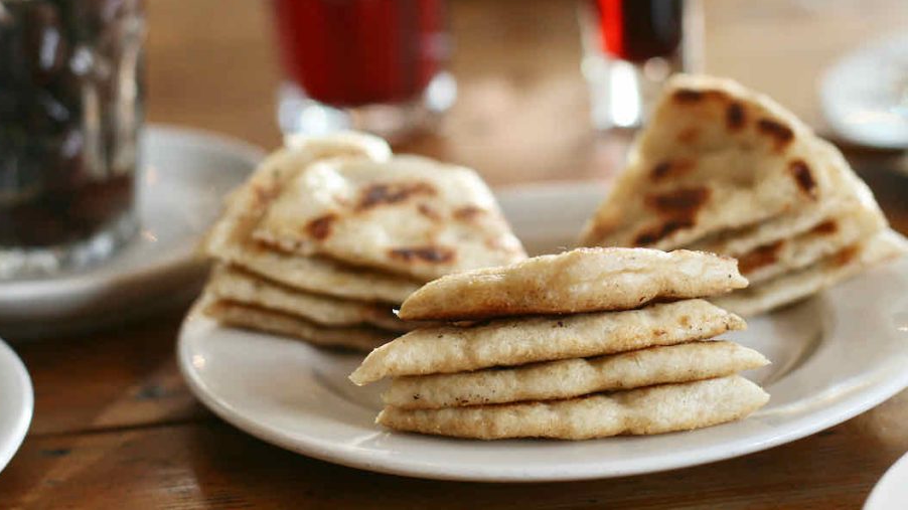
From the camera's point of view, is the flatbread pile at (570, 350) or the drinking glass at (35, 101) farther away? The drinking glass
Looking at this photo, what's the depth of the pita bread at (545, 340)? 49.0 centimetres
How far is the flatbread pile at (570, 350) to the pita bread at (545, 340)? 0.6 centimetres
